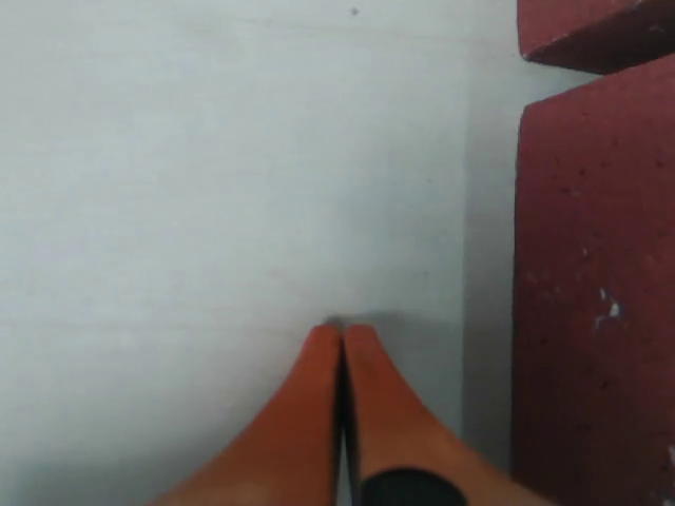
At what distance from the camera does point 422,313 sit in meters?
0.138

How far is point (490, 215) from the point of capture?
5.75 inches

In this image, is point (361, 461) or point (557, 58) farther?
point (557, 58)

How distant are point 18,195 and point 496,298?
0.119 m

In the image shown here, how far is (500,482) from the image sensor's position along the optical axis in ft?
0.202

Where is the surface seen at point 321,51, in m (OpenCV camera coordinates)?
(-0.004, -0.044, 0.129)

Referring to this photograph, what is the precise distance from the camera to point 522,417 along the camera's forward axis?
0.470ft

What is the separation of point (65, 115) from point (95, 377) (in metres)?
0.055

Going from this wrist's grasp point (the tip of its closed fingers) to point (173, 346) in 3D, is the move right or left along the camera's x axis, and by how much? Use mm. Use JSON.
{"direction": "left", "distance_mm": 37}

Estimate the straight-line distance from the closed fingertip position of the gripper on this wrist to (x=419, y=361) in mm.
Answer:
27

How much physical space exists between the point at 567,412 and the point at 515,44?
100 mm

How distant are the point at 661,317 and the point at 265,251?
8.6 centimetres

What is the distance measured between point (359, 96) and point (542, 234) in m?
0.061

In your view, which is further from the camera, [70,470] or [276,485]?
[70,470]

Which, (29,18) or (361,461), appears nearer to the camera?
(361,461)

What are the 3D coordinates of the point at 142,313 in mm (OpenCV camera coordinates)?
(-42, 18, 113)

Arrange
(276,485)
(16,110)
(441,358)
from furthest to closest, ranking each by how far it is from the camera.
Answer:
(441,358)
(16,110)
(276,485)

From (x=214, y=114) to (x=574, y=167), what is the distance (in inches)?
3.49

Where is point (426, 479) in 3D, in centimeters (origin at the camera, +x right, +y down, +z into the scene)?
(1.1, 3.0, 6.3)

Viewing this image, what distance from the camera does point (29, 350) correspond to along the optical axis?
10.5 centimetres

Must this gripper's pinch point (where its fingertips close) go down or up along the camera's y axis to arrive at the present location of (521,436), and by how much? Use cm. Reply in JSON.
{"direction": "down", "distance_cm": 2.5}

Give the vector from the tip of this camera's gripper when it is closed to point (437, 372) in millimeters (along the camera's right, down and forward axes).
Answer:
(25, 6, 19)

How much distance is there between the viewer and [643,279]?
0.111 meters

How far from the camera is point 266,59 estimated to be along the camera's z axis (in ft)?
0.406

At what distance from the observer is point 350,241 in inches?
5.15

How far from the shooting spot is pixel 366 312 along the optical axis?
13.2 cm

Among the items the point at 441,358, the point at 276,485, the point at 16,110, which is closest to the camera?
the point at 276,485
